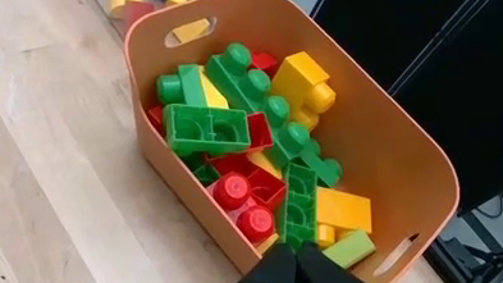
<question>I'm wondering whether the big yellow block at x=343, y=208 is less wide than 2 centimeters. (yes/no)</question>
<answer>no</answer>
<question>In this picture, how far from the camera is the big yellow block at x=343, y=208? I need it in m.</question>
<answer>0.404 meters</answer>
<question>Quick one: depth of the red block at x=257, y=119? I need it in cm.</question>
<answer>37.2 centimeters</answer>
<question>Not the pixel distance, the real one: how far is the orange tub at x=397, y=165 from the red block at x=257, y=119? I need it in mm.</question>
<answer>138 millimeters</answer>
